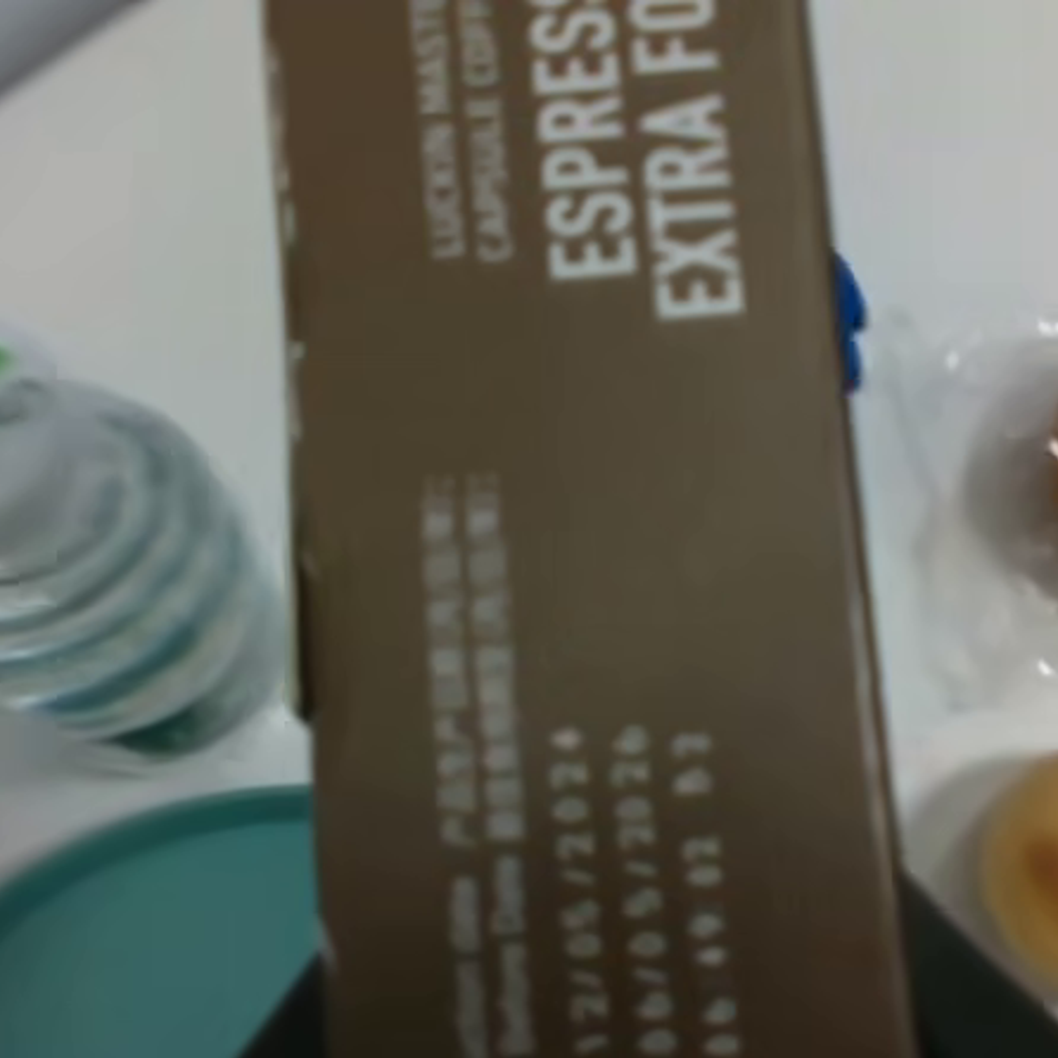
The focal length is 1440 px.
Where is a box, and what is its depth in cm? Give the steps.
Pixel: (606, 848)
Opposite edges: (299, 590), (859, 548)
Apparent span = √((859 - 299)² + (590 - 548)²) = 562 px
True span ≈ 3.1 cm
Distance = focal length × true span / apparent span = 1440 × 3.1 / 562 = 7.9 cm
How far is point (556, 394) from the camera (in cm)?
8.0
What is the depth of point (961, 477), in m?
0.381
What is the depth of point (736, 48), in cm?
8.1
